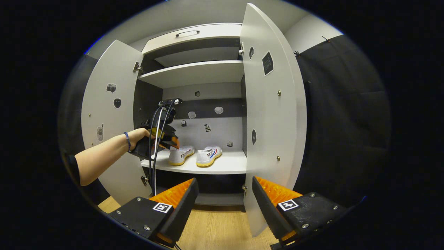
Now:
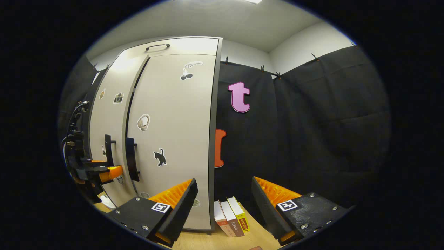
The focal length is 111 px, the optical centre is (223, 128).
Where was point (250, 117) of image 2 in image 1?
hidden
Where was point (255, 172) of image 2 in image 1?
hidden
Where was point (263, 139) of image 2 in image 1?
hidden
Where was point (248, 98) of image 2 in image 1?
hidden
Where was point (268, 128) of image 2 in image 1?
hidden
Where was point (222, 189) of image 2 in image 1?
hidden
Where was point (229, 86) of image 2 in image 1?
hidden
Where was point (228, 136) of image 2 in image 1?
hidden
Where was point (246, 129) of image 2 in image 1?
hidden
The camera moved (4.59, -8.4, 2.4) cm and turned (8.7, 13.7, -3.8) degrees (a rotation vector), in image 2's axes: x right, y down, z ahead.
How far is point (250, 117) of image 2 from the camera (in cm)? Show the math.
In image 1: hidden, so can't triangulate
Depth ≈ 76.9 cm
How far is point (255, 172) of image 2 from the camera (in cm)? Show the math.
In image 1: hidden, so can't triangulate
Depth ≈ 76.6 cm
